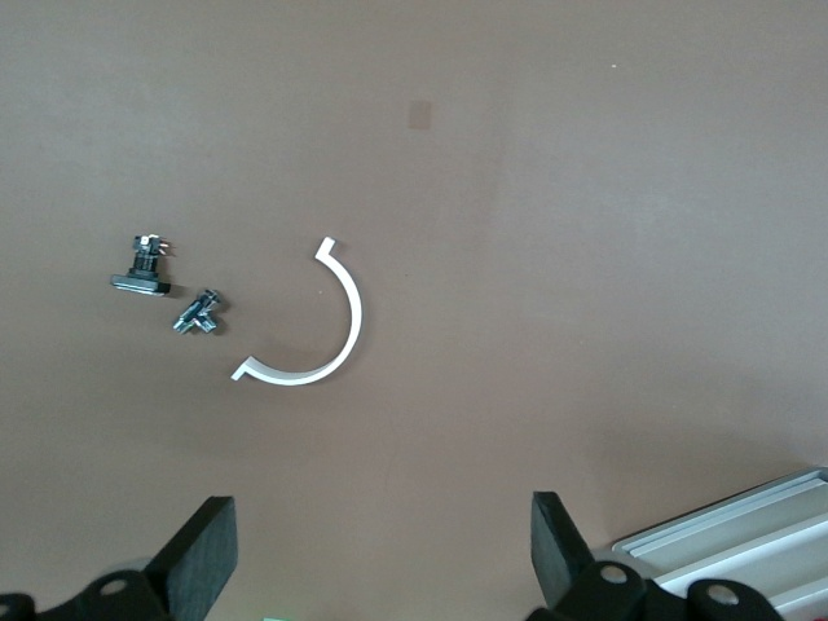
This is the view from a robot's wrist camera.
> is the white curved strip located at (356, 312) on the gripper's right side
no
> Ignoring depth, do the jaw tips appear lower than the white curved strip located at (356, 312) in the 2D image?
Yes.
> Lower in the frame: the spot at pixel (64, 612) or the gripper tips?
The spot at pixel (64, 612) is lower in the frame.
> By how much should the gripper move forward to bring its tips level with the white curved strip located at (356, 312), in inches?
Around 15.9 in forward.
